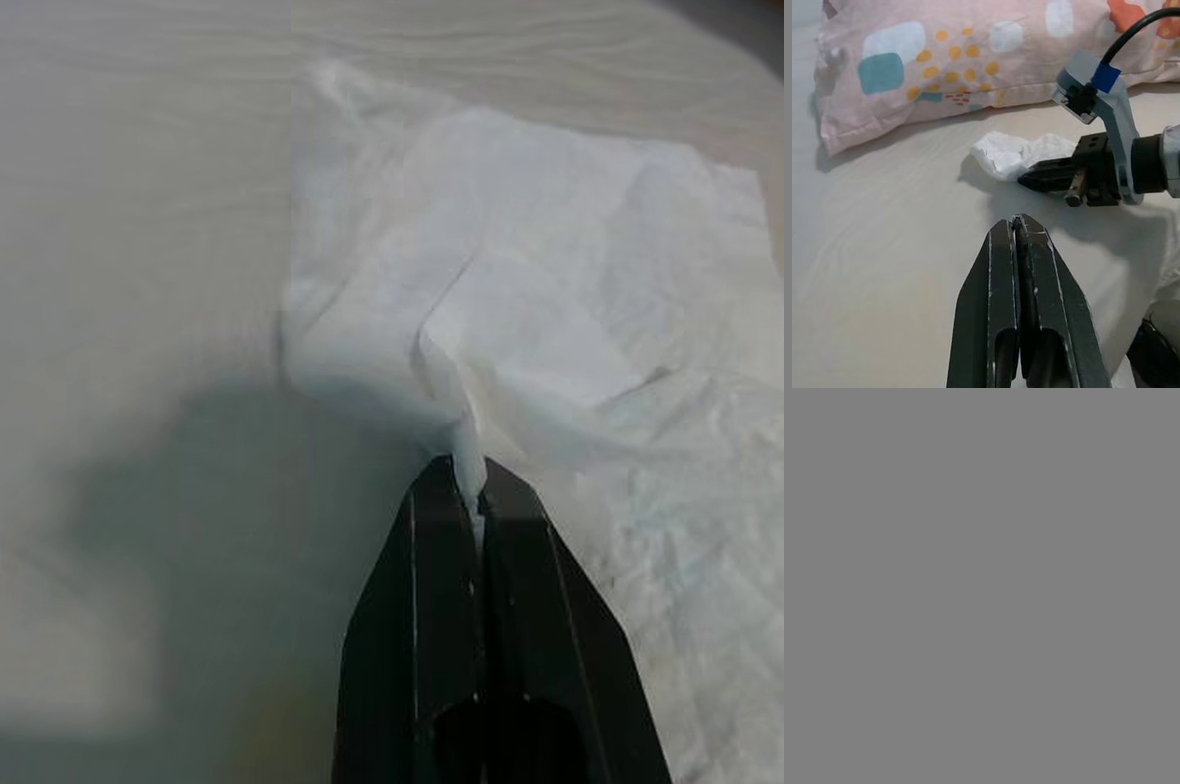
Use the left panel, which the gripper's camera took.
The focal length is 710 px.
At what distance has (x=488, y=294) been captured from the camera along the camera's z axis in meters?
0.117

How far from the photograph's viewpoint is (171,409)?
0.439 ft

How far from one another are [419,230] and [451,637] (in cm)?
7.7

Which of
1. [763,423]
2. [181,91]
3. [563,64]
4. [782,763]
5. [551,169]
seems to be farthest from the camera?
[181,91]

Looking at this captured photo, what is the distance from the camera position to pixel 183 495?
0.410 ft

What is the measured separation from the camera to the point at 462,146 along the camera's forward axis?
0.137 metres

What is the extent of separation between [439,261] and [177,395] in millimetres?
55

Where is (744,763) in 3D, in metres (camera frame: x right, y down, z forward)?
(0.040, 0.042, 0.080)

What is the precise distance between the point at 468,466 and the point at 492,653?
3.0 centimetres

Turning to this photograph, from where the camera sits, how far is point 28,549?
0.126 m

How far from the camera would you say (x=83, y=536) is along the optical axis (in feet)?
0.412

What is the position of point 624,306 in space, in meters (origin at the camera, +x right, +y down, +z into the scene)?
(0.039, -0.014, 0.118)

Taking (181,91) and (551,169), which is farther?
(181,91)

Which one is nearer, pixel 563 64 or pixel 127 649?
pixel 127 649

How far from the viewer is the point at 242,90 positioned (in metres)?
0.178

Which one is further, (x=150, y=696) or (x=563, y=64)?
(x=563, y=64)

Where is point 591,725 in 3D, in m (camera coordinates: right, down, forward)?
(0.018, 0.029, 0.062)

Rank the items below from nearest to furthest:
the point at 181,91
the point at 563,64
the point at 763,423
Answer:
the point at 763,423 < the point at 563,64 < the point at 181,91

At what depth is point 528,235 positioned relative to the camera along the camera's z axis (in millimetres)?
124

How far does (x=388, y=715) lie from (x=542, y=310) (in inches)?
2.82

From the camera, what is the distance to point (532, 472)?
0.339 ft

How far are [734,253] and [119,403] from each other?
11.8cm
